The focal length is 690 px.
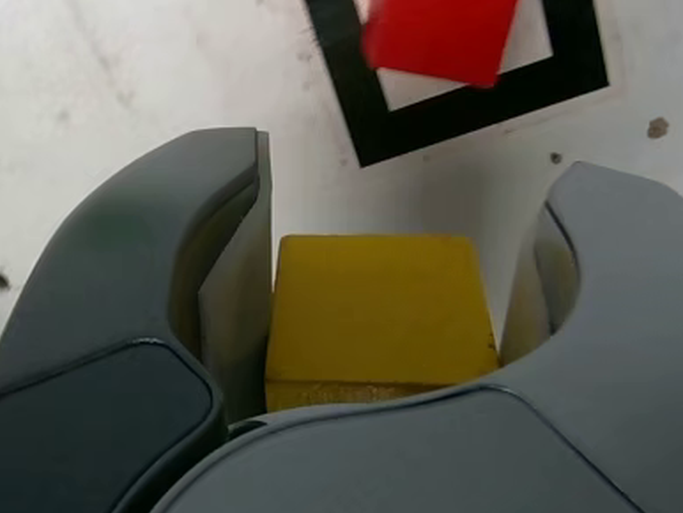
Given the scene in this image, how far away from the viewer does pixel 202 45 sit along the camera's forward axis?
0.25 meters

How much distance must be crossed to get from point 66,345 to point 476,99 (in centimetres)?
22.1

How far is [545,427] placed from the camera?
0.215ft

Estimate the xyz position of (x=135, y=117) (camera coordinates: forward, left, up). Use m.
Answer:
(0.262, 0.081, 0.055)

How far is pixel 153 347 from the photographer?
7.5 centimetres

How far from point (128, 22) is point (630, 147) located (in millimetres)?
197

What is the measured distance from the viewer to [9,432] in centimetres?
6.6

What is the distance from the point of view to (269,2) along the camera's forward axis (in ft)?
0.81

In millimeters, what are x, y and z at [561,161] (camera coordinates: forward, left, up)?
(281, -85, 37)

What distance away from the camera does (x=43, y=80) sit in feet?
0.83

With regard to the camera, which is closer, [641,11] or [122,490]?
[122,490]

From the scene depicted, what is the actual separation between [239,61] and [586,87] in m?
0.13

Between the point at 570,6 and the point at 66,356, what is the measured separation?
0.769 feet

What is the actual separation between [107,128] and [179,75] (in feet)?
0.12

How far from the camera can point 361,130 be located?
0.887 ft

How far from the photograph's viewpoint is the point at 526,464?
2.46 inches

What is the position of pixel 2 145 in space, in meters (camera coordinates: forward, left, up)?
(0.263, 0.137, 0.045)

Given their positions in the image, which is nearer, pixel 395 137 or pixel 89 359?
pixel 89 359

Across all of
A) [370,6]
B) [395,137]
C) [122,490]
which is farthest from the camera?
[395,137]

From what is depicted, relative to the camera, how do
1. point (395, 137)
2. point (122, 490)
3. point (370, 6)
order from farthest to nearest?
1. point (395, 137)
2. point (370, 6)
3. point (122, 490)

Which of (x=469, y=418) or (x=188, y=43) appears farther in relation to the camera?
(x=188, y=43)

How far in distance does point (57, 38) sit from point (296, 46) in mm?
90

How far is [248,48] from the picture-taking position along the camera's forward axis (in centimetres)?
25.3
